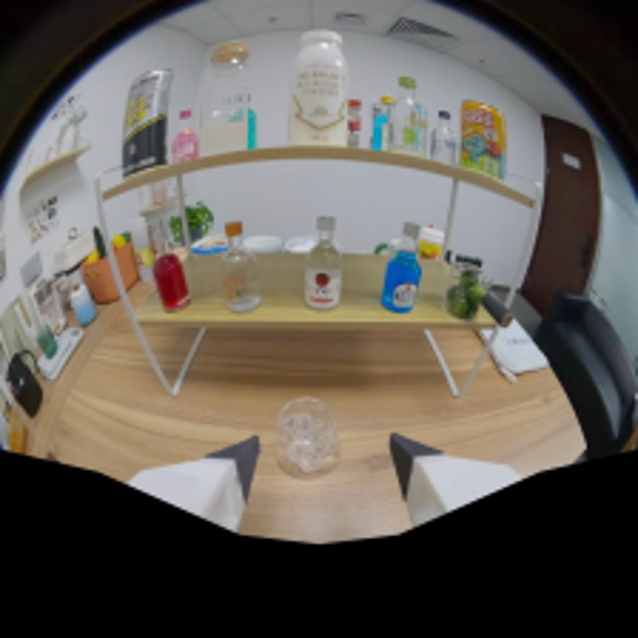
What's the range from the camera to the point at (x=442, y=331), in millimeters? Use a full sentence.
The point at (x=442, y=331) sits 506mm from the camera.
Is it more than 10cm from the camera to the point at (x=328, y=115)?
yes
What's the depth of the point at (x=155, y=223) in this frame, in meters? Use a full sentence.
The point at (x=155, y=223) sits 0.574m from the camera.
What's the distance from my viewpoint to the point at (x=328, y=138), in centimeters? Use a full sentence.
Looking through the camera, the point at (x=328, y=138) is about 16.4cm away.
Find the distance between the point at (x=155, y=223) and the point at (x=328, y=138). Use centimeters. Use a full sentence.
Between the point at (x=155, y=223) and the point at (x=328, y=138), the distance is 65.4cm.
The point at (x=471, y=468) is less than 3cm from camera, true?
no
